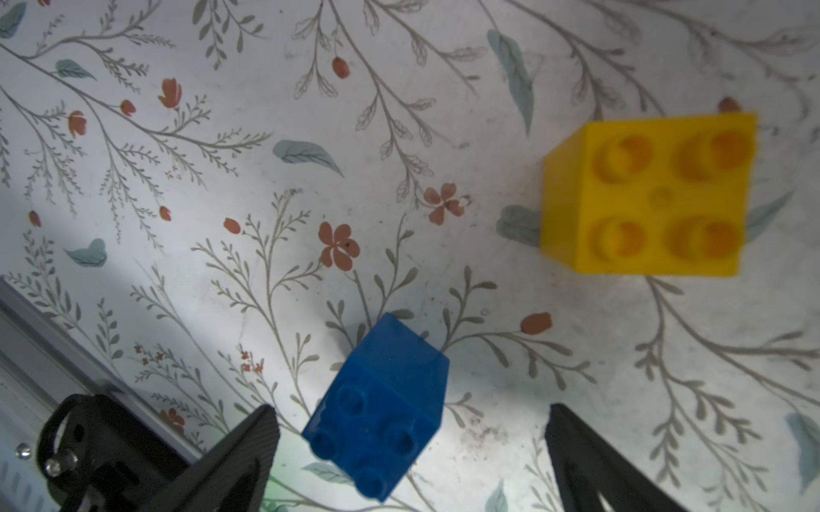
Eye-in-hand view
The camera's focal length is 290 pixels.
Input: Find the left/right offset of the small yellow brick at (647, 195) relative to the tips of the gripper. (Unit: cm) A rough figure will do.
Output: Right: 5 cm
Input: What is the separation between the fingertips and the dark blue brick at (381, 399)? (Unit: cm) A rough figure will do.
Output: About 2 cm
